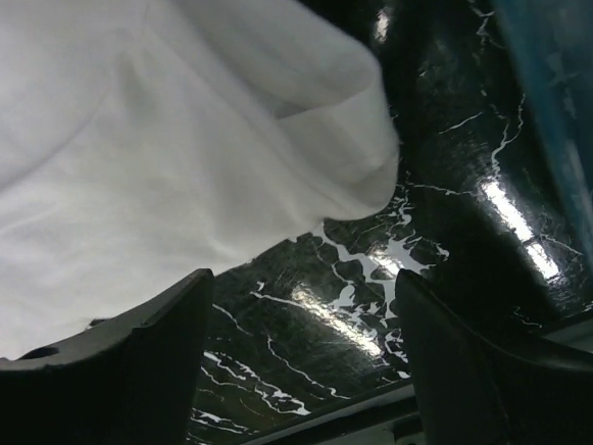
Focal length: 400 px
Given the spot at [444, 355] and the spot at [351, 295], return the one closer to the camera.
The spot at [444, 355].
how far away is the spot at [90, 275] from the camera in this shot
About 0.175 m.
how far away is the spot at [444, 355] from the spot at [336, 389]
About 0.180 m.
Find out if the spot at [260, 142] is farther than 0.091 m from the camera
Yes.
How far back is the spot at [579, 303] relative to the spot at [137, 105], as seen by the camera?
About 0.058 m.
